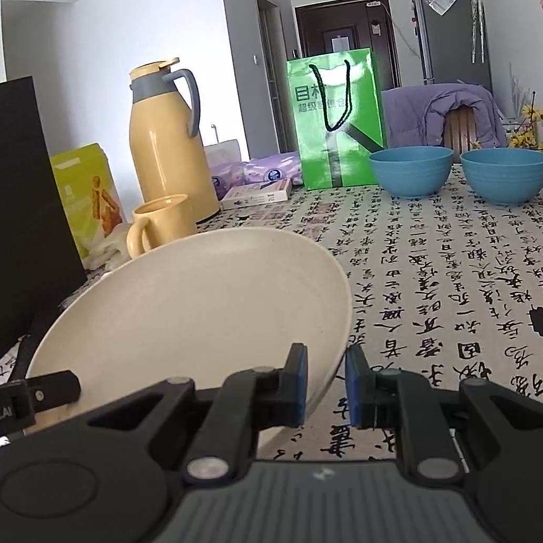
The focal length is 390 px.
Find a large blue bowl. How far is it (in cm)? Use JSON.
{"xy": [407, 171], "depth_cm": 60.5}
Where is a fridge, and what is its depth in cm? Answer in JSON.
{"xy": [454, 39], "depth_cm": 276.7}
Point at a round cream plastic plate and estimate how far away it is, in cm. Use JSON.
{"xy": [205, 307], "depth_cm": 21.8}
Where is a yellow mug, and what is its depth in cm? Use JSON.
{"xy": [164, 219], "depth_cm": 54.5}
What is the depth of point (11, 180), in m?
0.386
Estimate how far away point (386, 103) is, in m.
1.340
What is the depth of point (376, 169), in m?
0.636
